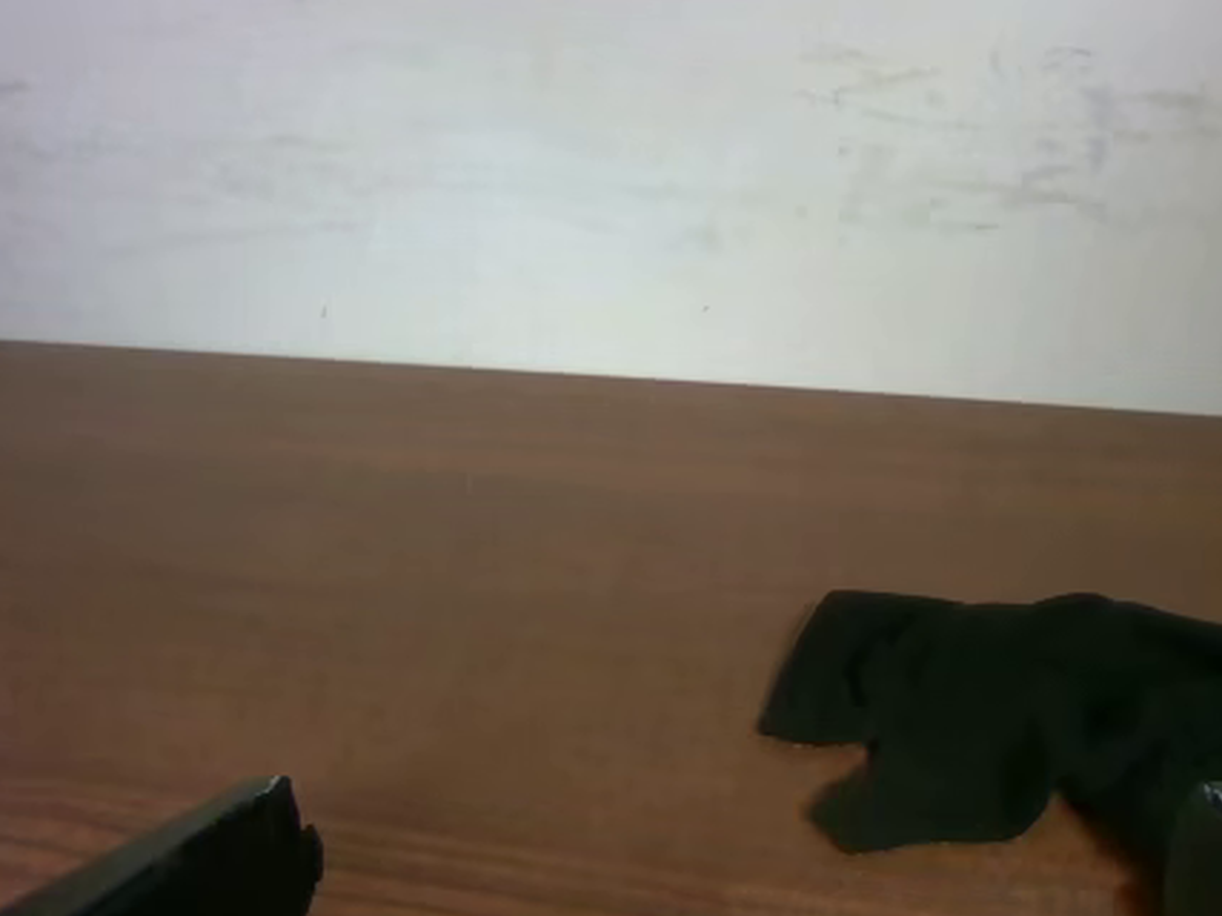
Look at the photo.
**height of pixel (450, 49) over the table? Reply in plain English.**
Its height is 20.3 cm.

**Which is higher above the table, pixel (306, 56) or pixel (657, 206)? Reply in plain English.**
It's pixel (306, 56).

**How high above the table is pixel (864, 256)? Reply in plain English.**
Its height is 9.2 cm.

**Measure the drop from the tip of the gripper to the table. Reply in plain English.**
I'd estimate 17.3 cm.

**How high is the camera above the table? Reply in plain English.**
The camera is at 24.9 cm.

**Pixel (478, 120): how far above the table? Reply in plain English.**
It's 16.3 cm up.

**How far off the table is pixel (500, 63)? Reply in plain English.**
Its height is 19.6 cm.

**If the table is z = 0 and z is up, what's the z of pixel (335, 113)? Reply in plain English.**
It's 16.4 cm up.

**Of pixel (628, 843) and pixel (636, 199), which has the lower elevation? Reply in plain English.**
It's pixel (628, 843).

